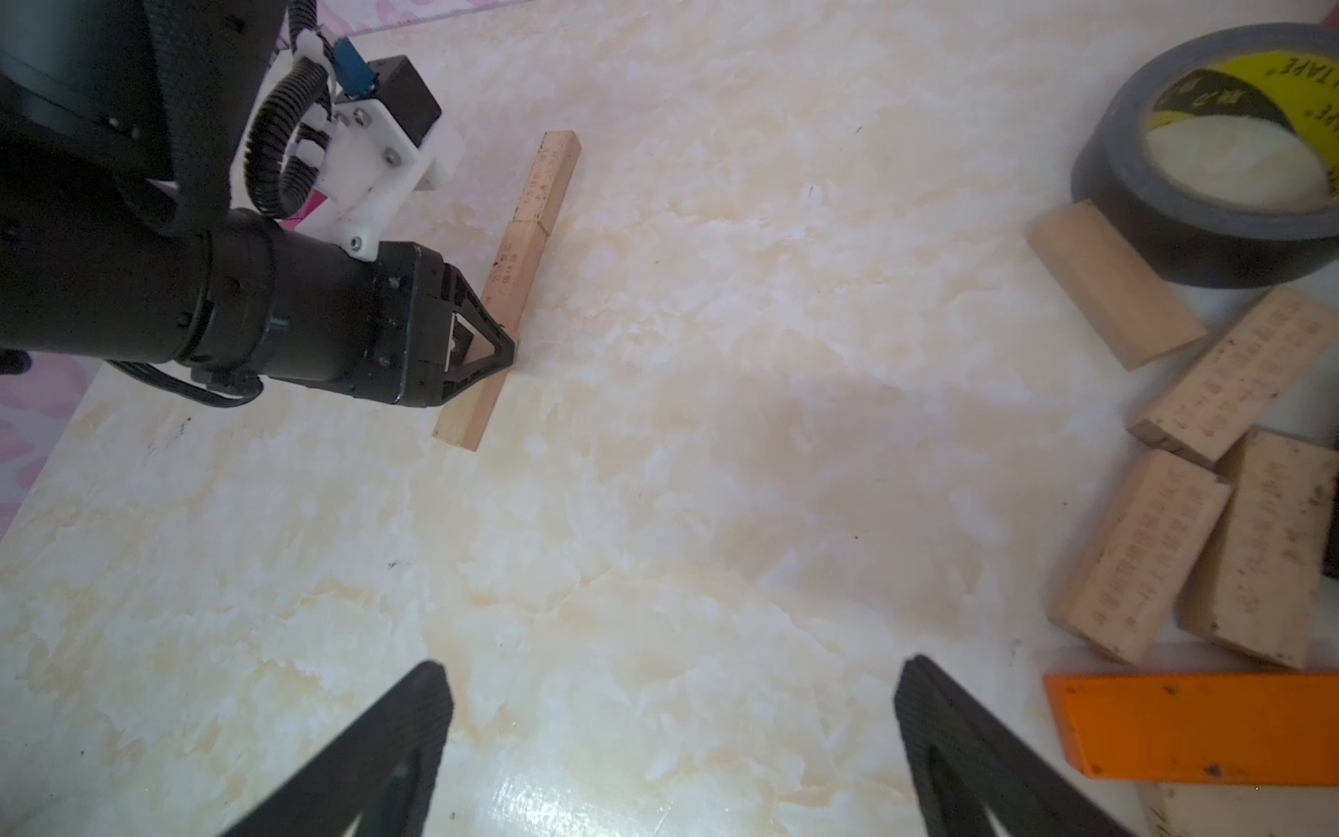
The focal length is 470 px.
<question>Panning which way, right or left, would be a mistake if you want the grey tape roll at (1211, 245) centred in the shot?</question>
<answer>left</answer>
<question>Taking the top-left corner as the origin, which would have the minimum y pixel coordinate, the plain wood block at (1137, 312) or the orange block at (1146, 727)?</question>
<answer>the plain wood block</answer>
